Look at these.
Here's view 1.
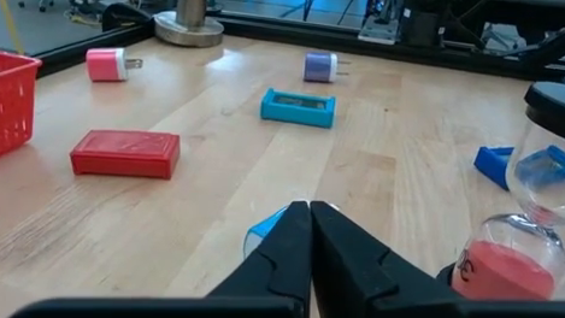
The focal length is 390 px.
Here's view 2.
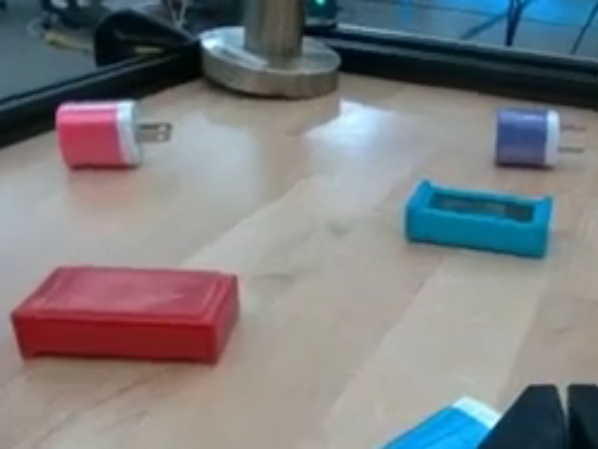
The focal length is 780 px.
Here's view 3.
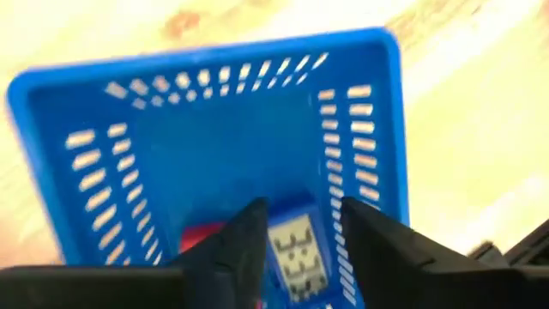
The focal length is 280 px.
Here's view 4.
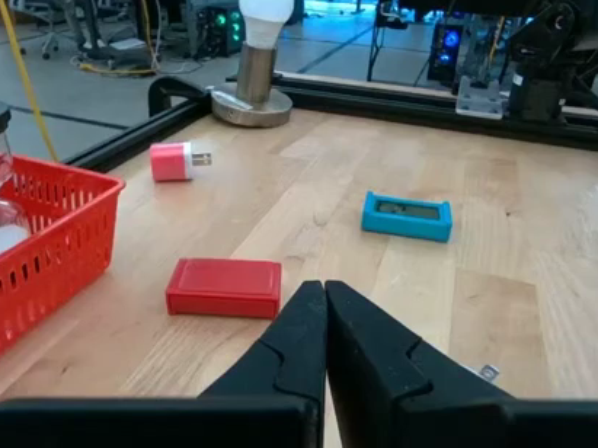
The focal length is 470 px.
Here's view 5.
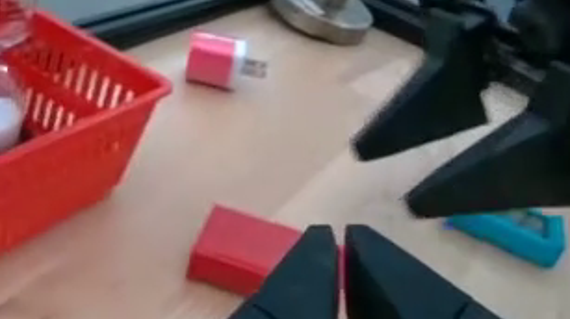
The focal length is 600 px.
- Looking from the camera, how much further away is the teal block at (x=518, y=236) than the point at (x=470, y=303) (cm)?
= 24
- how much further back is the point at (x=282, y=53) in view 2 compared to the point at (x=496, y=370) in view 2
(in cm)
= 30
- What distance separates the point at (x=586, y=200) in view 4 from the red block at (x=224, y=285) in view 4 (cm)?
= 32
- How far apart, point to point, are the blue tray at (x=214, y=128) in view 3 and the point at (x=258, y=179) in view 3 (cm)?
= 3
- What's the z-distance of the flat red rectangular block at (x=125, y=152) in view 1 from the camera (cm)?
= 24
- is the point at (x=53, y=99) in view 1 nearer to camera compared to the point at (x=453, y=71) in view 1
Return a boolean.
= True
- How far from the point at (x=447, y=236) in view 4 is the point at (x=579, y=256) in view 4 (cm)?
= 9
